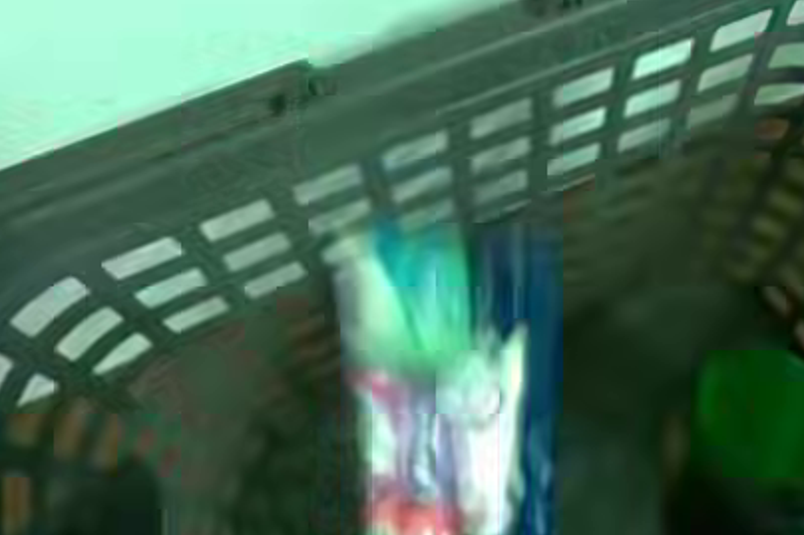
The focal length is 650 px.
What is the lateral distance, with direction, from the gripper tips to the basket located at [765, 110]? 0.160 m right.
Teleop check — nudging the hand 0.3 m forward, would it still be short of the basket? No.
